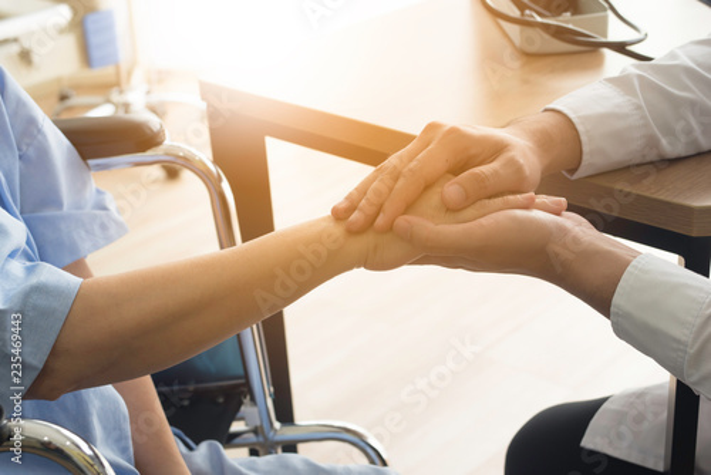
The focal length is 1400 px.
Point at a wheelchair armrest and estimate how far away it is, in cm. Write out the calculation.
Location: (113, 134)
Endpoints: (64, 134), (165, 134)
Size in pixels = 165 − 64 = 101 px
Actual size ≈ 14.0 cm
Distance from the camera = focal length × actual size ÷ size in pixels = 1400 × 14.0 ÷ 101 = 194.1 cm
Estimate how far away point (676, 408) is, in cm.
176.6
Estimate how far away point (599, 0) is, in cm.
210.4
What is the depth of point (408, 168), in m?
1.778
